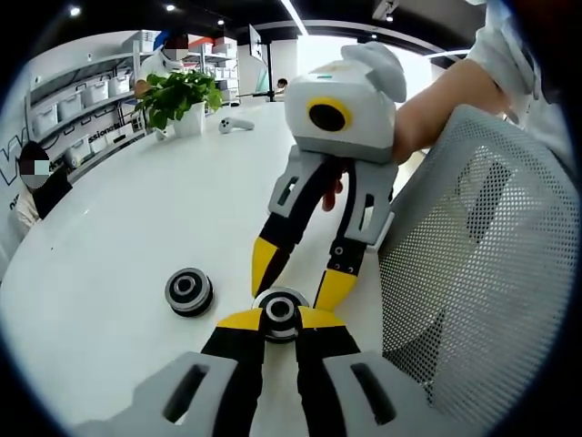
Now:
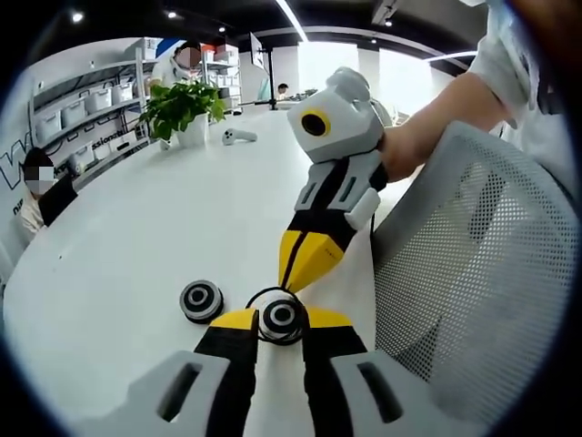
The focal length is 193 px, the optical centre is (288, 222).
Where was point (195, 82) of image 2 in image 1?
[192, 71]
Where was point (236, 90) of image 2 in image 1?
[234, 83]
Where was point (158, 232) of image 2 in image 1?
[149, 220]
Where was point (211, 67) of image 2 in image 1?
[209, 60]
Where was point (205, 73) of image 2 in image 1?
[203, 65]
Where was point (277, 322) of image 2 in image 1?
[274, 318]
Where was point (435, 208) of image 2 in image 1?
[440, 196]
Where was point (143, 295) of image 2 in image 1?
[130, 285]
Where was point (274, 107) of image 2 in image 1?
[272, 99]
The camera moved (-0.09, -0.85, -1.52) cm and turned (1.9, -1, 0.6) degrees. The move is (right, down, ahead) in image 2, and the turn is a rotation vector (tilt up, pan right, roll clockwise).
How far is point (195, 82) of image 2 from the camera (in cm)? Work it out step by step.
In image 1: (192, 71)
Lens distortion: too large to triangulate
Depth ≈ 56.6 cm
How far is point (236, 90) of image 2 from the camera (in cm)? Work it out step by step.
In image 1: (234, 83)
Lens distortion: too large to triangulate
Depth ≈ 351.2 cm
